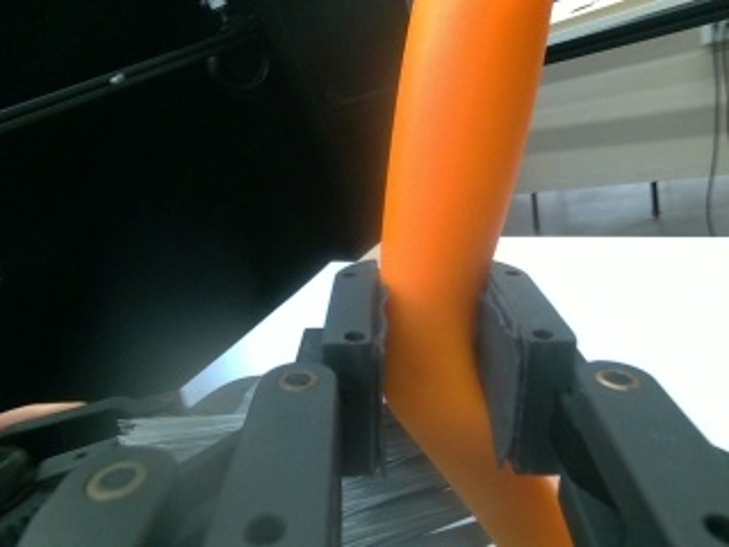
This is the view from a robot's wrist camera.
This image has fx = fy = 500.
Is the spot at (240, 174) nearer than 2 metres to the camera or not? (yes/no)

yes

Depth of the spot at (14, 108) from the viewer? Report lengths in m. A rough figure will do.

1.0 metres

Give me the depth of the spot at (256, 263). Report lengths in m. A rough figure will do.

1.4 metres

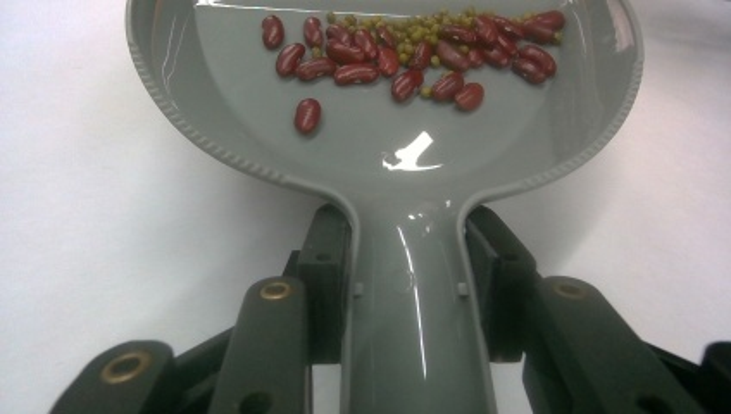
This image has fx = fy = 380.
Is the spot at (657, 130) nearer than 0.3 metres to the camera or not? (yes/no)

yes

Depth of the spot at (407, 209) from the viewer? Report lengths in m. A rough figure will do.

0.1 metres

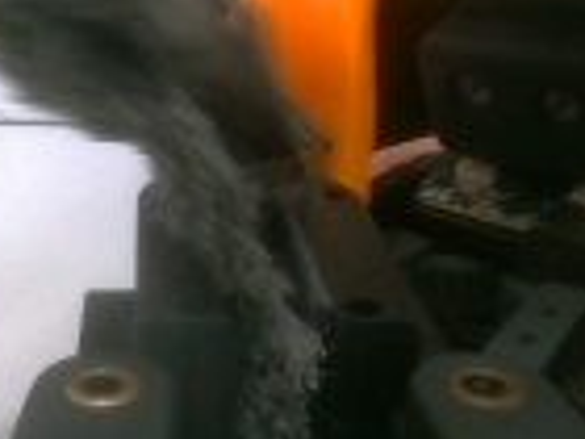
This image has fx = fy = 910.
Is the spot at (223, 223) nearer than 0.2 metres to the camera or not? (yes/no)

yes

Depth of the spot at (106, 14) from the viewer? Report lengths in m. A rough figure will do.

0.1 metres

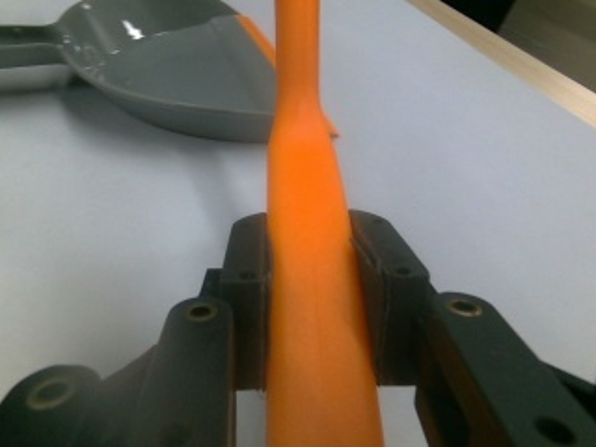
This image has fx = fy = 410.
Is the spot at (148, 127) nearer than 0.1 metres to the camera or not? (yes/no)

no

Depth of the spot at (390, 216) from the viewer? Report lengths in m. A rough figure will do.

0.2 metres

